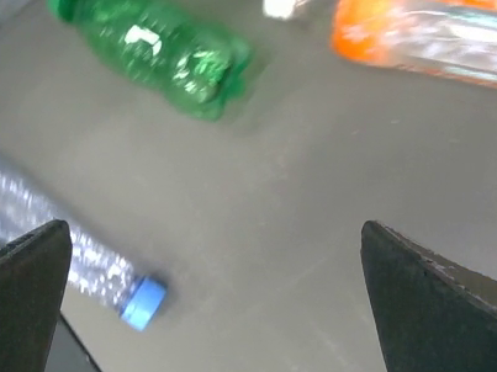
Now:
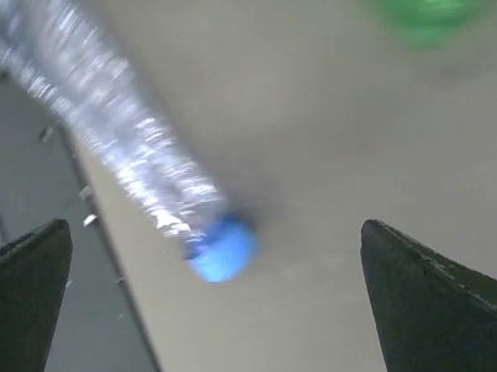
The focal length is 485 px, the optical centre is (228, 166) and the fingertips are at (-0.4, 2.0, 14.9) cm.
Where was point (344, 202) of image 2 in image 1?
[218, 242]
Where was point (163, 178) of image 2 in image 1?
[91, 265]
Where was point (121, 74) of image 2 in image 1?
[44, 204]
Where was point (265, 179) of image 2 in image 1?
[160, 243]
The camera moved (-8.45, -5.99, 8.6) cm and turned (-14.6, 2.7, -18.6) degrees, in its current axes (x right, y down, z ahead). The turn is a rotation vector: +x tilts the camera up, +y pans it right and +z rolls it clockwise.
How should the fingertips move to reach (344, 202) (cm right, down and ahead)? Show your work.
In image 1: (218, 242)
Lens distortion: small
Without the rotation = (218, 242) rotated by (14.6, -2.7, 18.6) degrees = (192, 109)
Shift in x = 192 − 344 = -152 px
Pixels from centre = 192 − 228 = -36 px
Depth = (focal length × move right − pixels from centre × move ahead) / shift = (485 × (-8.45) − (-36) × 8.6) / (-152) = (-4098.25 − (-309.6)) / (-152) = -3788.65 / (-152) = 24.9 cm
Right of the camera = (x − centre x) × depth / focal length = (344 − 228) × 24.9 / 485 = 6.0 cm
Down from the camera = (y − centre y) × depth / focal length = (202 − 166) × 24.9 / 485 = 1.8 cm
Offset = (right, down, depth) − fingertips = (6.0, 1.8, 24.9) − (-0.4, 2.0, 14.9) = (6.4, -0.2, 10.0) cm
If I closed now, would that point be between the fingertips? no
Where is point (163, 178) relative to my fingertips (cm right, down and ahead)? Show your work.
In image 1: (91, 265)
Lens distortion: small
Without the rotation = (91, 265) rotated by (14.6, -2.7, 18.6) degrees = (63, 90)
Shift in x = 63 − 163 = -100 px
Pixels from centre = 63 − 228 = -165 px
Depth = (focal length × move right − pixels from centre × move ahead) / shift = (485 × (-8.45) − (-165) × 8.6) / (-100) = (-4098.25 − (-1419)) / (-100) = -2679.25 / (-100) = 26.8 cm
Right of the camera = (x − centre x) × depth / focal length = (163 − 228) × 26.8 / 485 = -3.6 cm
Down from the camera = (y − centre y) × depth / focal length = (178 − 166) × 26.8 / 485 = 0.7 cm
Offset = (right, down, depth) − fingertips = (-3.6, 0.7, 26.8) − (-0.4, 2.0, 14.9) = (-3.2, -1.3, 11.9) cm
If I closed now, would that point be between the fingertips? no
